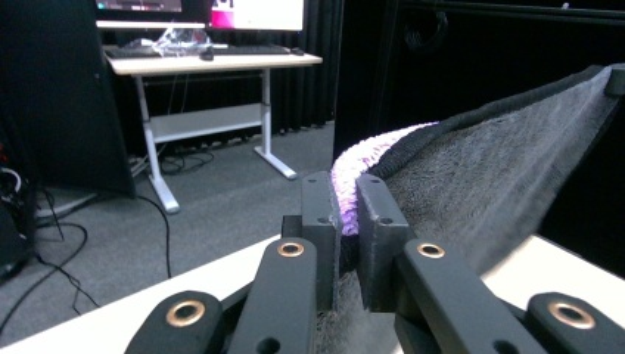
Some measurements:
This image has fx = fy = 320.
[INFO] nearer of pixel [245, 65] and pixel [62, 55]: pixel [62, 55]
[INFO] pixel [574, 258] depth value: 54 cm
[INFO] depth reading for pixel [100, 123]: 141 cm
